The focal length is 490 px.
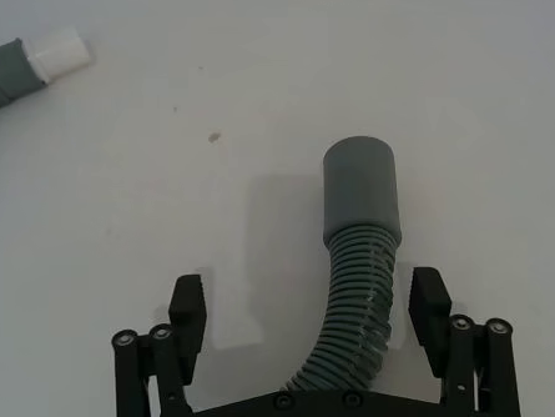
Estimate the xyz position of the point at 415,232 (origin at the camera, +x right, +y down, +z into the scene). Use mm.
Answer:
(53, 9, 186)

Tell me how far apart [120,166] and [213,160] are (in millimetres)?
42

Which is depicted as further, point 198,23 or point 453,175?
point 198,23

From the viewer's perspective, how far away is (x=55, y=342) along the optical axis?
181mm

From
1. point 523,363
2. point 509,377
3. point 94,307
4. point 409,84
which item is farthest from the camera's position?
point 409,84

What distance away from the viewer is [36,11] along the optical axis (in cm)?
28.5

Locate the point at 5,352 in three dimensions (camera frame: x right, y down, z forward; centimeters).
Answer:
(-10.2, 5.4, 18.2)

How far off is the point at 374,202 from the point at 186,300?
70mm

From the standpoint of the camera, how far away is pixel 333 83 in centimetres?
22.9

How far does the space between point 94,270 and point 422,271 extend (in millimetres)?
126

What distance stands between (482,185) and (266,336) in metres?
0.103

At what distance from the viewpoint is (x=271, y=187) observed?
204 millimetres

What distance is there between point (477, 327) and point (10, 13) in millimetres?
295

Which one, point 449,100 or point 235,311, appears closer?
point 235,311

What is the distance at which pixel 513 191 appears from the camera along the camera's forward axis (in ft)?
0.622

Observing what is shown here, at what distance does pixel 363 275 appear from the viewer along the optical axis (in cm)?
14.7

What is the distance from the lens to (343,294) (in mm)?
147

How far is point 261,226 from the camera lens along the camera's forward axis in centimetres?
19.6

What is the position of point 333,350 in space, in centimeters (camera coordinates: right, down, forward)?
(1.8, 4.4, 15.1)

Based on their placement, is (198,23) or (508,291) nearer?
(508,291)

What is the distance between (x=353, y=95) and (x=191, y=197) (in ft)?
0.282

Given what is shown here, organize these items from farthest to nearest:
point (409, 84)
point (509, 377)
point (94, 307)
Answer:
1. point (409, 84)
2. point (94, 307)
3. point (509, 377)

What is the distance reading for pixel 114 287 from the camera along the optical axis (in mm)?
190
